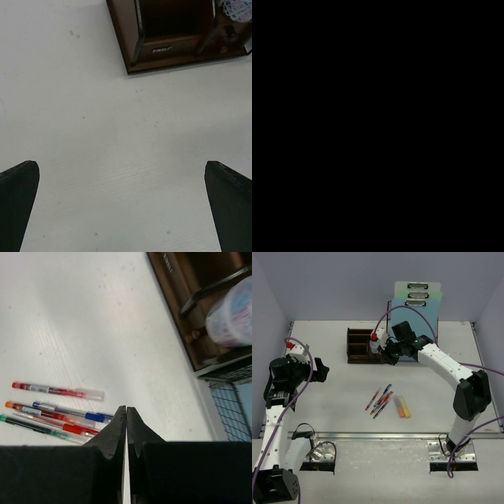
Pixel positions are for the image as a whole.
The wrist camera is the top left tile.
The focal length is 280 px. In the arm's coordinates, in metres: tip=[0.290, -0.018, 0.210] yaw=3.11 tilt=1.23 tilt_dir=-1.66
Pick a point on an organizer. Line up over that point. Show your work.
Organizer: at (167, 16)
Spot straight below the gripper: (100, 206)
Offset right in the image ≈ 0.080 m
Offset up in the image ≈ 0.249 m
Image right, in the arm's axes = (cos(yaw), sin(yaw)) = (cos(3.11), sin(3.11)) = (-1.000, 0.032)
Image up, in the arm's axes = (-sin(yaw), cos(yaw)) = (-0.032, -1.000)
Move = offset right × image right + offset up × image up = 0.080 × (-1.000, 0.032) + 0.249 × (-0.032, -1.000) = (-0.088, -0.246) m
New position = tip + move = (0.290, -0.018) + (-0.088, -0.246) = (0.202, -0.264) m
Distance to move = √((-0.088)² + (-0.246)²) = 0.261 m
Lined up already (within 0.02 m)? 0.261 ≥ 0.02, so no
